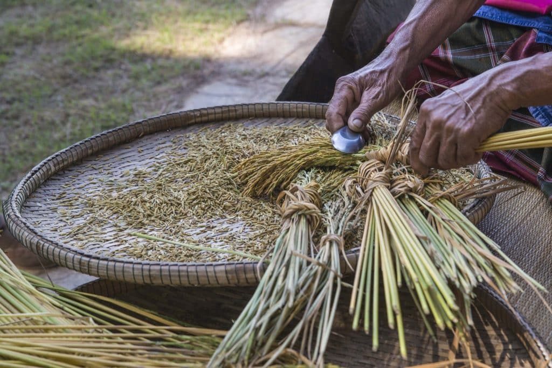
Input: Between the tied straw knot at pixel <301, 203> and the small metal tool at pixel <347, 140>, what's the distance?
1: 0.78 m
2: 0.39 m
3: 0.20 m
4: 0.10 m
Output: 3
Input: So how far away from us is the bundle of rice stalk at pixel <420, 246> in this picture?
1: 0.61 m
2: 0.32 m
3: 1.15 m
Output: 3
Input: Jaw opening for the small metal tool?
1: 0.01 m
2: 0.05 m
3: 0.02 m
Output: 2
